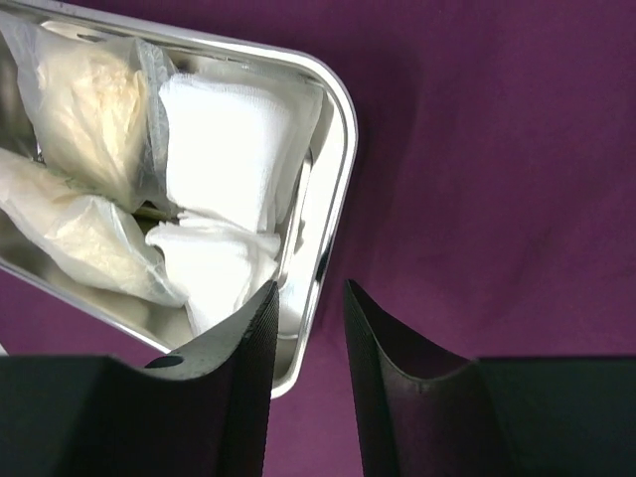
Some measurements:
1. Find out if pixel (385, 117) is farther than 10 cm from the camera
yes
2. Now determine: pixel (211, 355) or pixel (476, 326), which is farther from the camera?
pixel (476, 326)
3. How far is pixel (55, 401) to pixel (297, 141)?
about 14.2 cm
4. Would you say pixel (55, 401) or pixel (297, 141) is farther from the camera?
pixel (297, 141)
5. Are the camera and pixel (432, 240) separated by more than 9 cm?
yes
6. I'm checking: pixel (348, 232) further than 7.9 cm from the camera?
yes
7. Kindly provide the distance between pixel (385, 117) and pixel (211, 355).
about 12.9 cm
